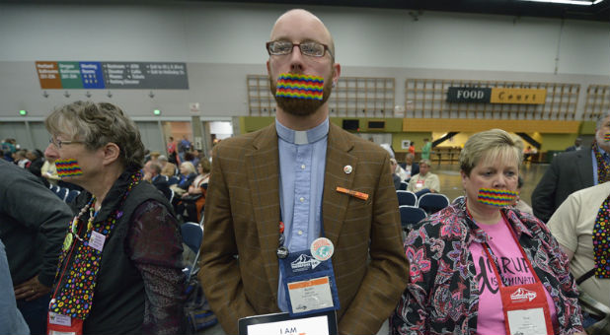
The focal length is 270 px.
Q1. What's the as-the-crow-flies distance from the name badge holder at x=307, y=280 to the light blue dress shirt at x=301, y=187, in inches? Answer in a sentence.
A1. A straight line from the name badge holder at x=307, y=280 to the light blue dress shirt at x=301, y=187 would be 8 in long.

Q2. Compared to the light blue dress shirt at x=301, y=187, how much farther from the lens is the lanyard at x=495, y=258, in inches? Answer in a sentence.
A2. The front-to-back separation from the light blue dress shirt at x=301, y=187 back to the lanyard at x=495, y=258 is 6 in.

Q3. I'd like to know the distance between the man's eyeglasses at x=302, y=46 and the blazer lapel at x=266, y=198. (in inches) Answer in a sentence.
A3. The Euclidean distance from the man's eyeglasses at x=302, y=46 to the blazer lapel at x=266, y=198 measures 13 in.

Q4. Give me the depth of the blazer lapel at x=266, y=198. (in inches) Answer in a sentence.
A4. The distance from the camera to the blazer lapel at x=266, y=198 comes out to 23 in.

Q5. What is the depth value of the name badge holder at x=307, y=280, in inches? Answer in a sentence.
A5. From where the picture was taken, the name badge holder at x=307, y=280 is about 23 in away.

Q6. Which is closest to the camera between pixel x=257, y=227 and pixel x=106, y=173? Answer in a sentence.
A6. When pixel x=257, y=227 and pixel x=106, y=173 are compared by distance to the camera, the closer is pixel x=257, y=227.

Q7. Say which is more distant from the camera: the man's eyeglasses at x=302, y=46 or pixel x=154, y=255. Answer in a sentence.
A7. Of the two, the man's eyeglasses at x=302, y=46 and pixel x=154, y=255, the farther is pixel x=154, y=255.

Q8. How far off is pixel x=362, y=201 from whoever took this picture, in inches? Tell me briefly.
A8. The picture puts pixel x=362, y=201 at a depth of 23 in.

